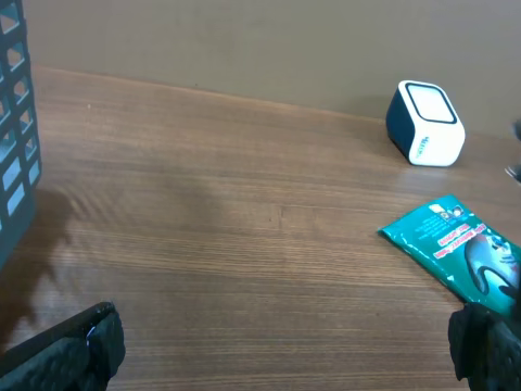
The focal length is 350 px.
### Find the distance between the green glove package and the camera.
approximately 36.6 centimetres

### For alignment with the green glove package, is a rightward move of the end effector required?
yes

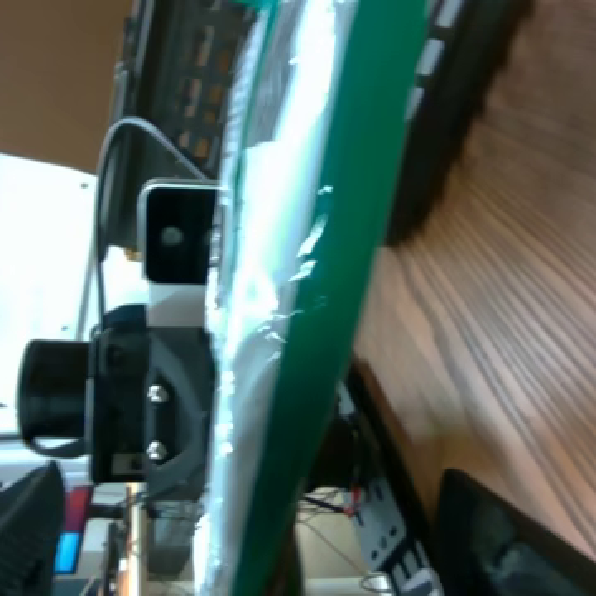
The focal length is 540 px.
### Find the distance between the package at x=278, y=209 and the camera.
approximately 8.6 centimetres

